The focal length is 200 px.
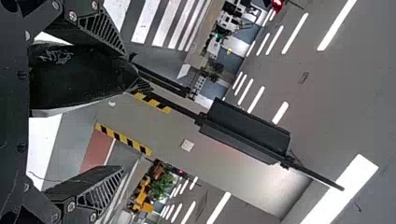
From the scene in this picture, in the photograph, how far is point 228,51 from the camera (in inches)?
504.83

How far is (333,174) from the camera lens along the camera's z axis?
2.180 metres

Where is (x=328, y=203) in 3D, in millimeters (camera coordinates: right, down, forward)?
(1325, 942, 2043)

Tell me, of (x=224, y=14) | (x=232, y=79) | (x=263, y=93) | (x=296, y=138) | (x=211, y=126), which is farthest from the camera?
(x=232, y=79)

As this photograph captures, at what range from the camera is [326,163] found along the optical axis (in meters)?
2.340

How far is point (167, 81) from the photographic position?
2677 mm

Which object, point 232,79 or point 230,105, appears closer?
point 230,105

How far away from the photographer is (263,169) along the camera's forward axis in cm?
240.0

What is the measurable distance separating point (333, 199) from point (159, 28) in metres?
3.065

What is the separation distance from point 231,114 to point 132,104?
1.251m

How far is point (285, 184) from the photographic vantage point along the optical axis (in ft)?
7.973

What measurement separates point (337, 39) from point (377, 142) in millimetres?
2290

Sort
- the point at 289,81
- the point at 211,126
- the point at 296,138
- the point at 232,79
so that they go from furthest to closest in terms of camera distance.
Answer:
the point at 232,79 > the point at 289,81 > the point at 296,138 > the point at 211,126

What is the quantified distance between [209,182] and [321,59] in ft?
9.871

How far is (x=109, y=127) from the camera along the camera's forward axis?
8.146 feet

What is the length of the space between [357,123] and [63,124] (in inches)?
120.13

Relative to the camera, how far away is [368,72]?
2.391m

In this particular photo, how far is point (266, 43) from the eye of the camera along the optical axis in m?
8.899

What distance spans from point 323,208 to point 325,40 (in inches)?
121.88

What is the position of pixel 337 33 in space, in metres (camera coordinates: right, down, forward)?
(2.441, -1.366, 3.510)

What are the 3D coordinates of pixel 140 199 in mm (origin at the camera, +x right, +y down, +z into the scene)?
(-2446, 3751, 8517)

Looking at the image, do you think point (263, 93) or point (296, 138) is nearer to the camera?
point (296, 138)
